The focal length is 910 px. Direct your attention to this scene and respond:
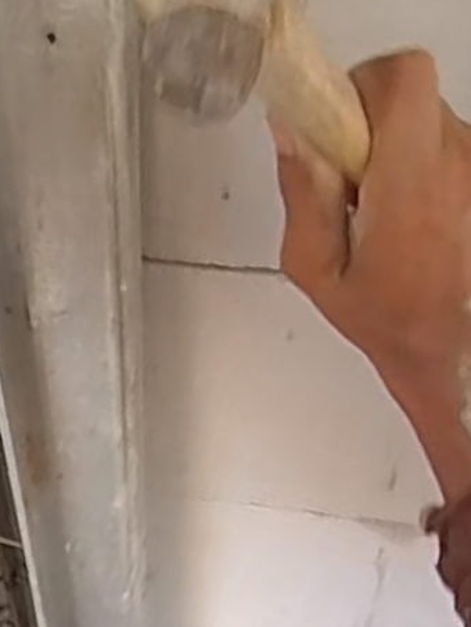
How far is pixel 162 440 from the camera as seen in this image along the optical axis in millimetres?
567

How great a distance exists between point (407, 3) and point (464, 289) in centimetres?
13.2

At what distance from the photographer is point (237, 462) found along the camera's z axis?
58.8 centimetres

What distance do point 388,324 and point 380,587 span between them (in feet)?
1.289

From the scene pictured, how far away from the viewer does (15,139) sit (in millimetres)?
417

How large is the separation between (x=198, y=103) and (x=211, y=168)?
0.249m

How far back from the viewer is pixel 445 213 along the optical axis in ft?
0.943

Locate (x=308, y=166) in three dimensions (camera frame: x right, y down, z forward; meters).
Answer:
(0.022, -0.045, 0.293)

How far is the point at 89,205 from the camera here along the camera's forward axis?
441 millimetres

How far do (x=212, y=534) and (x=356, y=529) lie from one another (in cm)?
10.1

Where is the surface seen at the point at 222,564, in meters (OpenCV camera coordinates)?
(-0.010, 0.186, 0.665)

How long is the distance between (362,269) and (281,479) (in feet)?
1.014

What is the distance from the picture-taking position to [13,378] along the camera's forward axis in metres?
0.523

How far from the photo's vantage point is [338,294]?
32.3 centimetres

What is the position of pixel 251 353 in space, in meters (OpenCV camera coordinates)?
(0.008, 0.023, 0.516)

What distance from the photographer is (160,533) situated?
636mm

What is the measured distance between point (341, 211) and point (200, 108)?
118mm

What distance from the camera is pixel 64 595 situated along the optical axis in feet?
2.229
